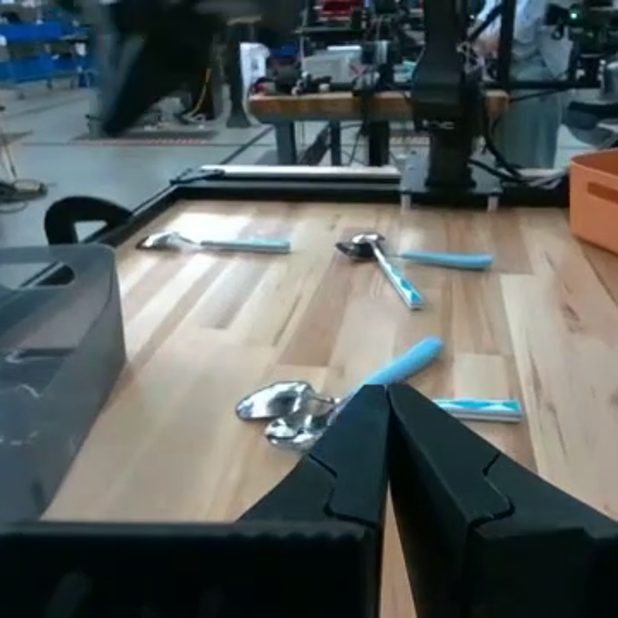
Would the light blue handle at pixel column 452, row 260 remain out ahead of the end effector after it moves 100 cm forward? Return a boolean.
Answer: False
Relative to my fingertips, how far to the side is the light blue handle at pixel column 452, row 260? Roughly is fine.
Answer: Right by 10 cm.
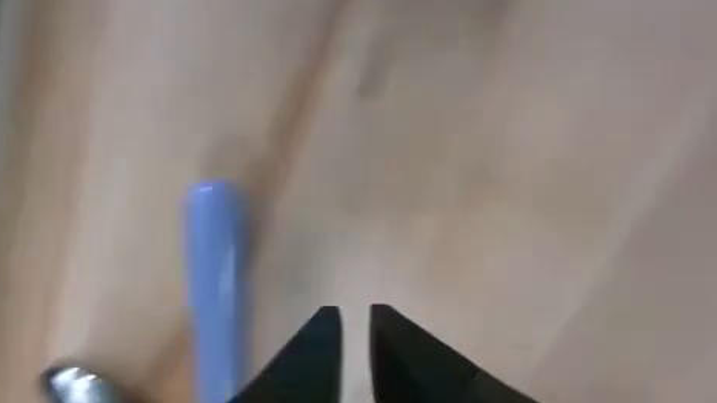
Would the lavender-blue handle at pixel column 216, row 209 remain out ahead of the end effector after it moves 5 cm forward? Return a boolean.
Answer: False
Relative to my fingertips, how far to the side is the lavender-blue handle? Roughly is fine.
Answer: Left by 4 cm.
